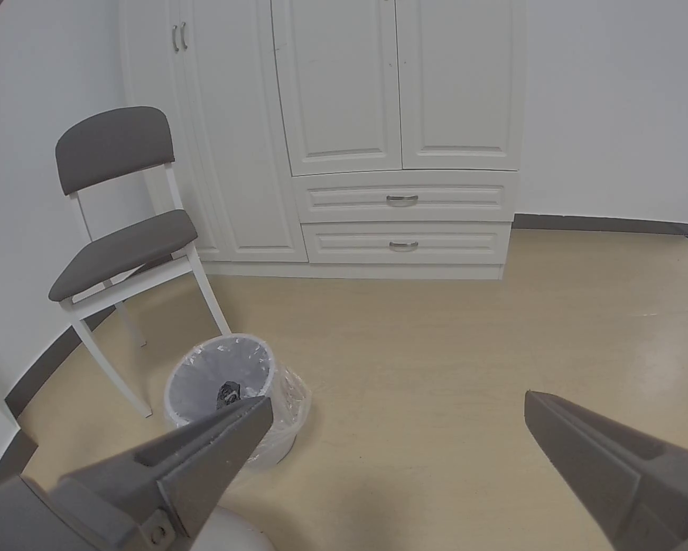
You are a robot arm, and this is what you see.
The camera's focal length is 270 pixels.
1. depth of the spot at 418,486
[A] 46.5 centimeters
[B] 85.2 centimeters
A
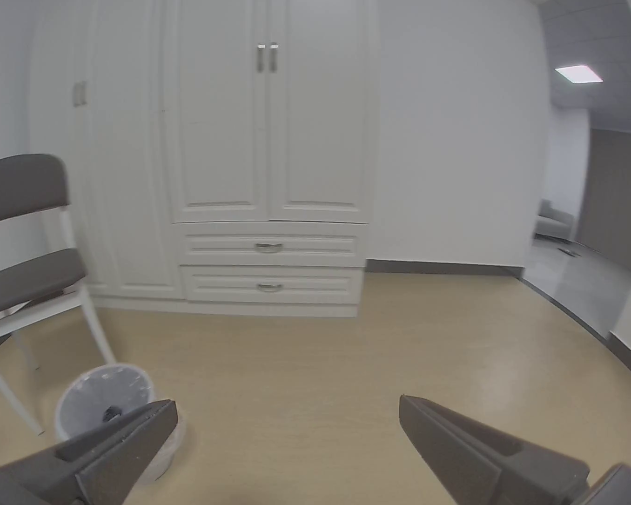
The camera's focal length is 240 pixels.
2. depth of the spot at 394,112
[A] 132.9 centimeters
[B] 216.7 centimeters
A
